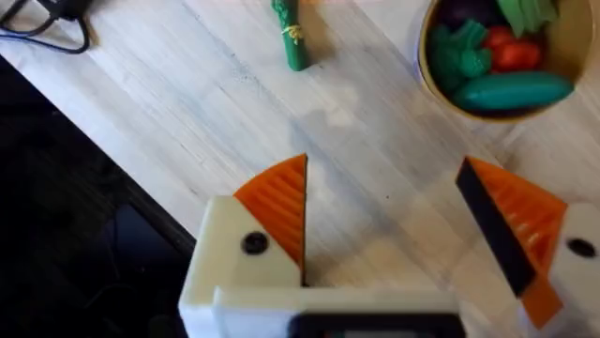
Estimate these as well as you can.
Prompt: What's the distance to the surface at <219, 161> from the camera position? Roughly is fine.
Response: around 449mm

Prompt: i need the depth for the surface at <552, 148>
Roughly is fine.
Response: around 400mm

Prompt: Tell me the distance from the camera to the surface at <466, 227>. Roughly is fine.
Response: around 425mm

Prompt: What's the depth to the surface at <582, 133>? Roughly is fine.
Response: around 394mm

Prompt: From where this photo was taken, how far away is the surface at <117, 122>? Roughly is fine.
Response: around 459mm

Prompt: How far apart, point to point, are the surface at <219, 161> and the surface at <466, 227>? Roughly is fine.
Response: around 324mm

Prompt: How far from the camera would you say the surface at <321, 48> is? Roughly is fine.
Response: around 414mm

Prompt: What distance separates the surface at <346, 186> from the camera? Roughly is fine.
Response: around 434mm

